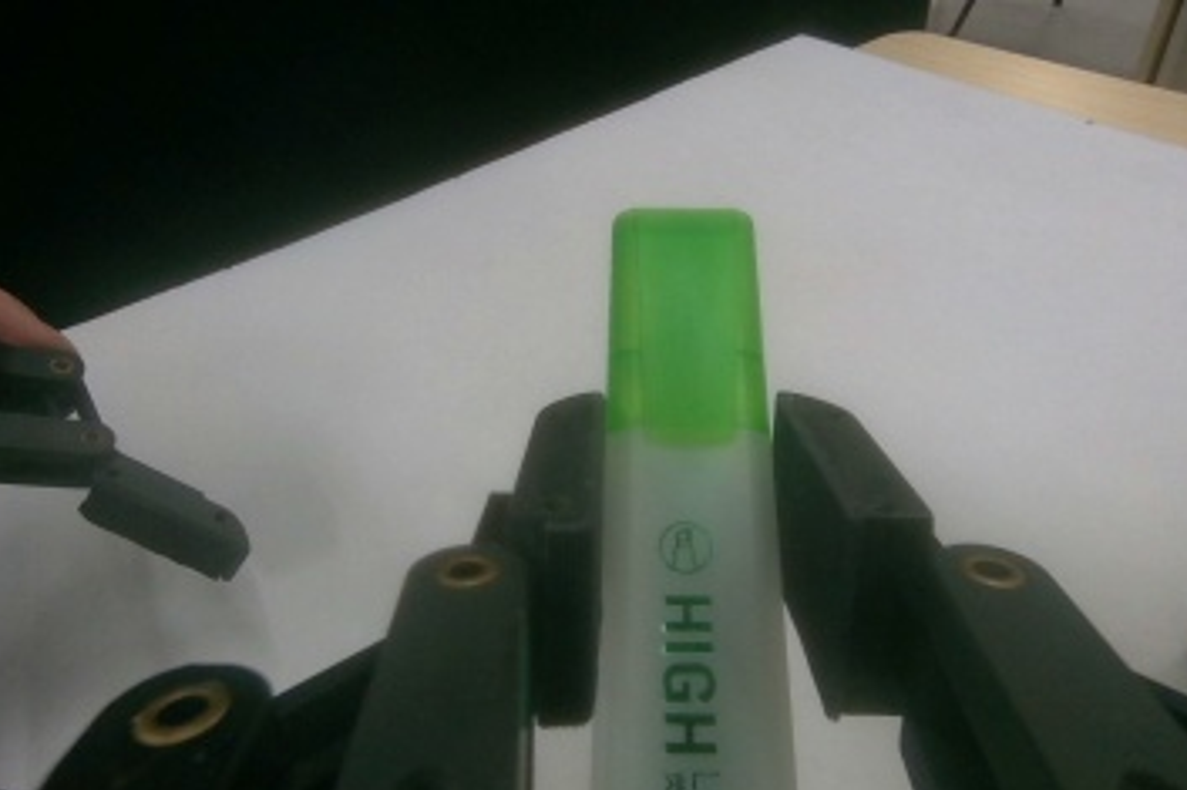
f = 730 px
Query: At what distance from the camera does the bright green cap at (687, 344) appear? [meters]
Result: 0.090
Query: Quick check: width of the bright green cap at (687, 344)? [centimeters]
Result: 1.8
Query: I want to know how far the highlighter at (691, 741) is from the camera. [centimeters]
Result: 7.2
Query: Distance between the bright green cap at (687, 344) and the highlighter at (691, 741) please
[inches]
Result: 1.8
